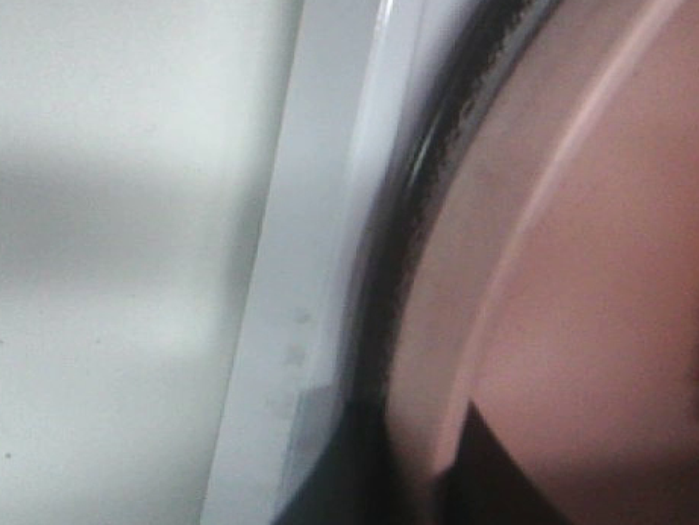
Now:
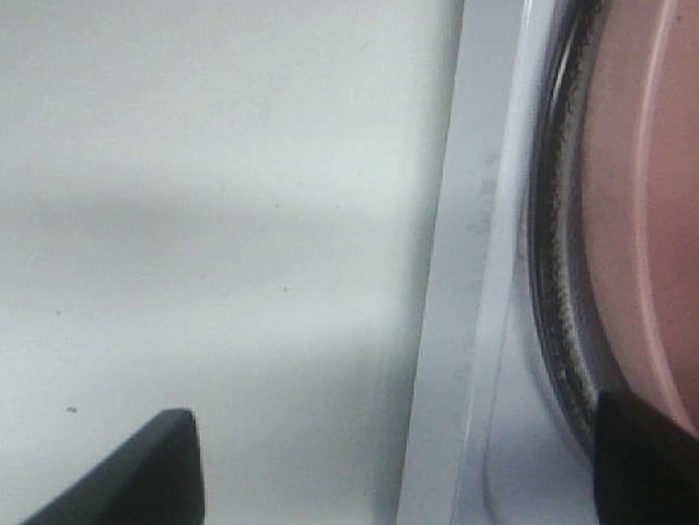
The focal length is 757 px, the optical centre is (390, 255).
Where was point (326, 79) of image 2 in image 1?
[86, 174]
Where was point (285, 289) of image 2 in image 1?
[9, 456]
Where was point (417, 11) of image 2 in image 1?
[226, 90]
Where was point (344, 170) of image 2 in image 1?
[109, 295]
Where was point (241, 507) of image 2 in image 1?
out of view
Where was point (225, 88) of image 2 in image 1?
out of view
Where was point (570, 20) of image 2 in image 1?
[418, 147]
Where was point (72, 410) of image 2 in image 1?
out of view
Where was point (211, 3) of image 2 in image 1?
out of view
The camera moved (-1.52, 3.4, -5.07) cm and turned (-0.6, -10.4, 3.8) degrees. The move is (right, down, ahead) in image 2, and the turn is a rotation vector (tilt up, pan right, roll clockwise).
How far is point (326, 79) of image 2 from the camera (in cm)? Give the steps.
In image 1: (86, 174)
Lens distortion: small
With the camera's turn undone = (86, 174) rotated by (0.6, 10.4, -3.8) degrees = (231, 185)
Shift in y = 185 - 79 = 106 px
Pixels from centre = 185 - 255 = -70 px
Depth = (focal length × move down - pixels from centre × move ahead) / shift = (757 × 3.4 - (-70) × (-5.07)) / 106 = (2573.8 - 354.9) / 106 = 2218.9 / 106 = 20.9 cm
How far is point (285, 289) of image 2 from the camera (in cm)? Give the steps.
In image 1: (9, 456)
Lens distortion: small
With the camera's turn undone = (9, 456) rotated by (0.6, 10.4, -3.8) degrees = (182, 453)
Shift in y = 453 - 289 = 164 px
Pixels from centre = 453 - 255 = 198 px
Depth = (focal length × move down - pixels from centre × move ahead) / shift = (757 × 3.4 - 198 × (-5.07)) / 164 = (2573.8 - (-1003.86)) / 164 = 3577.66 / 164 = 21.8 cm
